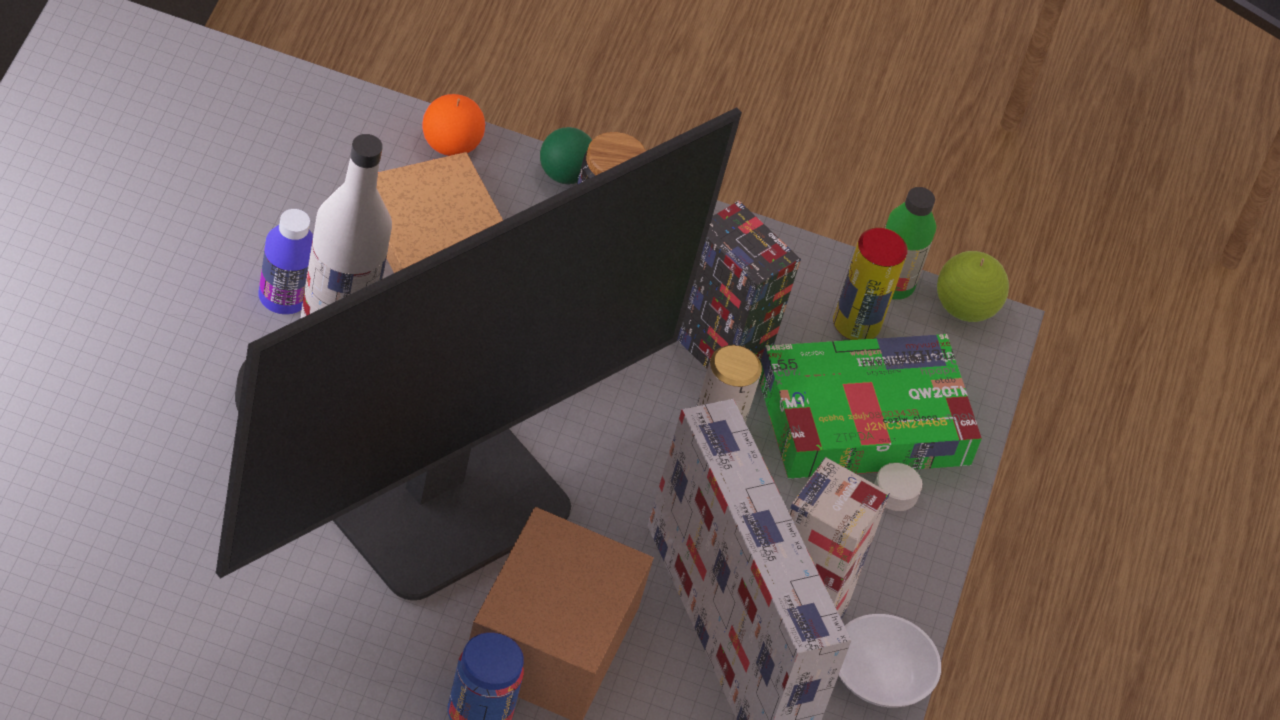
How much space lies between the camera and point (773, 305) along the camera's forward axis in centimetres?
383.1

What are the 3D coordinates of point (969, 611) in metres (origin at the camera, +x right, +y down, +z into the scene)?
(0.431, 0.329, 4.856)

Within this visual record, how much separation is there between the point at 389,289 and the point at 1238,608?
1932mm

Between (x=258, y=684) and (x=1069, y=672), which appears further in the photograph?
(x=1069, y=672)

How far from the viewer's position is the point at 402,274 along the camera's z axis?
3345mm

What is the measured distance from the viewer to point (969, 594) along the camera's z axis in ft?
15.989

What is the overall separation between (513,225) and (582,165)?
52.3 cm

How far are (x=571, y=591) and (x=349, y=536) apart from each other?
0.811 ft

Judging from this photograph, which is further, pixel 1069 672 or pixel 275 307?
pixel 1069 672

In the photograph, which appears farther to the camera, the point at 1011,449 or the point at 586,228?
the point at 1011,449

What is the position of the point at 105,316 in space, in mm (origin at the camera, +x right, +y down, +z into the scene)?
(-550, -45, 3814)

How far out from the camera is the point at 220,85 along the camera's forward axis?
159.08 inches

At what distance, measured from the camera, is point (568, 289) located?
11.718ft

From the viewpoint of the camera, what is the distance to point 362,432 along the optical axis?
350.6 centimetres

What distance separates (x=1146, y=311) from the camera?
524.1 cm

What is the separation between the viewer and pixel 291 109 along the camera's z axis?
158.92 inches

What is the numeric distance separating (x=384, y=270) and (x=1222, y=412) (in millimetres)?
1644
